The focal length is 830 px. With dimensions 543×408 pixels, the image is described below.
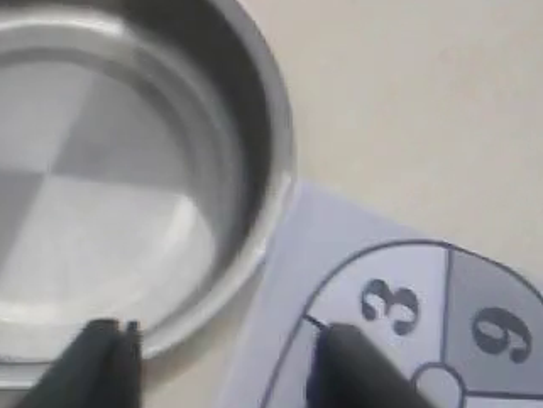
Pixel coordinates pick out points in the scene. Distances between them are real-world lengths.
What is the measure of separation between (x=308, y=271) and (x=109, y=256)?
0.246ft

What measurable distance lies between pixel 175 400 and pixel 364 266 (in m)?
0.087

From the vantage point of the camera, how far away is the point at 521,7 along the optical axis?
381 mm

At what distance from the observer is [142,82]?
1.115 ft

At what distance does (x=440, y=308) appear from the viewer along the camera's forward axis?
0.316 meters

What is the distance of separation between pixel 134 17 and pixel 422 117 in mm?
126

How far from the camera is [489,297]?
321 mm

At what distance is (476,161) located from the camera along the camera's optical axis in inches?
13.58

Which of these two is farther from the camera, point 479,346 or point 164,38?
point 164,38

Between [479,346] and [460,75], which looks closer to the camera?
[479,346]

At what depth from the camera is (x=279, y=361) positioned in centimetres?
29.9

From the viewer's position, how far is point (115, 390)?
3.68 inches

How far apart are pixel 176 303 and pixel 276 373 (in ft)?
0.143

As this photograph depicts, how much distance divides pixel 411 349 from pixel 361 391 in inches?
8.64

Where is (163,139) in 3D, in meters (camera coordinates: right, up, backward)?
(-0.043, 0.026, -0.330)

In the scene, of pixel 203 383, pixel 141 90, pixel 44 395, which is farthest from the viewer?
pixel 141 90

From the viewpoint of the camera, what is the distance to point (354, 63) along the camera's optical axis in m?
0.357

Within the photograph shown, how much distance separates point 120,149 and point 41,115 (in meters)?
0.035

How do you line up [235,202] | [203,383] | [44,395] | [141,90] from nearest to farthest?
[44,395]
[203,383]
[235,202]
[141,90]

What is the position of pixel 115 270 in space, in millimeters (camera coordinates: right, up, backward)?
(-57, -24, -305)

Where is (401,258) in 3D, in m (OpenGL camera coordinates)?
(0.050, -0.021, -0.323)

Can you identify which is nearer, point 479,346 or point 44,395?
point 44,395

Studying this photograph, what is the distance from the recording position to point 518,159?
34.8cm
